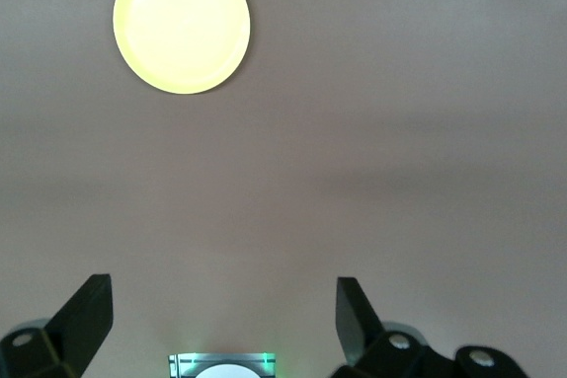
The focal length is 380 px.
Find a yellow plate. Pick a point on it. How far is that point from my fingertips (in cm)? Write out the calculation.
Where the fingertips would meet: pixel (228, 286), depth ≈ 16.4 cm
Yellow plate: pixel (183, 21), depth ≈ 52.7 cm
Ahead = object depth − fingertip depth = 52.7 − 16.4 = 36.3 cm
Right of the fingertips ≈ -8.6 cm
Down from the fingertips ≈ -23.5 cm
Total distance = √(ahead² + right² + down²) = √(36.3² + (-8.6)² + (-23.5)²) = 44.1 cm
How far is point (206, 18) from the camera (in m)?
0.526
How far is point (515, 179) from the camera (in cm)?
60.3
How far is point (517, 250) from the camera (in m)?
0.639
